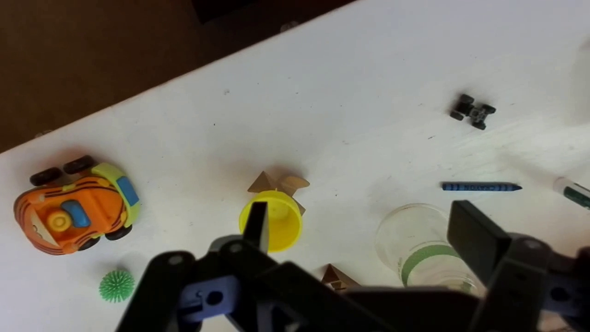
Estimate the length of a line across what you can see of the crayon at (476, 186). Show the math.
True span: about 8.6 cm
Opposite edges: (440, 186), (520, 186)
Span in pixels = 520 - 440 = 80 px
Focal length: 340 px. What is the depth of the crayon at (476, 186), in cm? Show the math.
Distance = focal length * true span / span in pixels = 340 * 8.6 / 80 = 36.5 cm
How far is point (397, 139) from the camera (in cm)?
35.9
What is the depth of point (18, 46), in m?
1.215
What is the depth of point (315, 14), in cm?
110.6
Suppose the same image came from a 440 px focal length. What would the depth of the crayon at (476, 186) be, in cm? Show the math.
Distance = focal length * true span / span in pixels = 440 * 8.6 / 80 = 47.3 cm
